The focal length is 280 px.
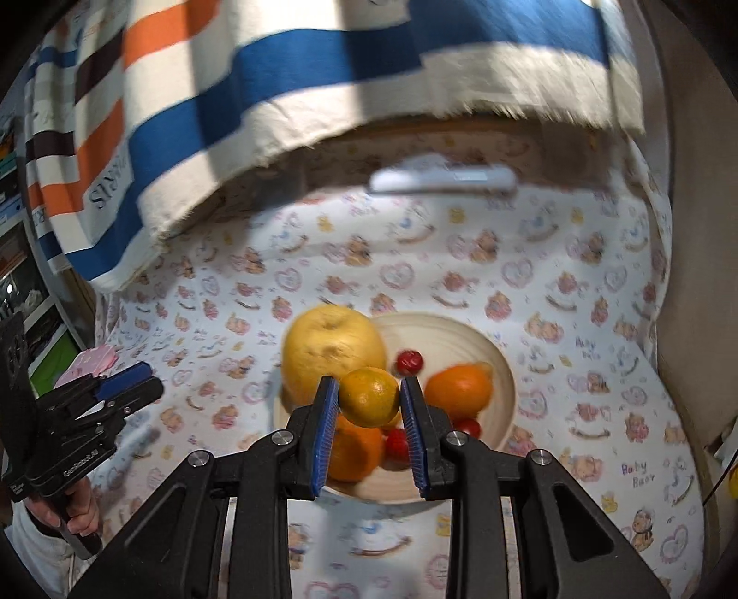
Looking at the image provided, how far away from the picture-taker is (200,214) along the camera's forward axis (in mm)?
370

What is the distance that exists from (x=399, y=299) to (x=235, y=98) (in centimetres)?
27.0

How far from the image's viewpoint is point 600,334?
0.251 meters

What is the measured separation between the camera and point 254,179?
0.287m

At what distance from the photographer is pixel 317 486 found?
6.7 cm

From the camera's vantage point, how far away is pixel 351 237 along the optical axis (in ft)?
0.928

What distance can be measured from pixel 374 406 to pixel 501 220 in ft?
0.710

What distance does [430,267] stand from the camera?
288 mm

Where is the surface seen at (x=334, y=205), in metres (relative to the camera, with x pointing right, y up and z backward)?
(-0.035, 0.107, -0.272)

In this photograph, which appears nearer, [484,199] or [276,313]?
[484,199]

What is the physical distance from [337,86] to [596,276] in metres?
0.329

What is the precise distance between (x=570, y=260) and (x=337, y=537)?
0.329 metres

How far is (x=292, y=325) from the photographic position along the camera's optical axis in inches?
8.57

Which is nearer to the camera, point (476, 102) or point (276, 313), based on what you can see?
point (476, 102)

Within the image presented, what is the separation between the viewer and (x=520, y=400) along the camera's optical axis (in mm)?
207

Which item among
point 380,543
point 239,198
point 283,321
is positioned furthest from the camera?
point 239,198

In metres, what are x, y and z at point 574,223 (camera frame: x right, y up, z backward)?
(0.208, 0.089, -0.223)
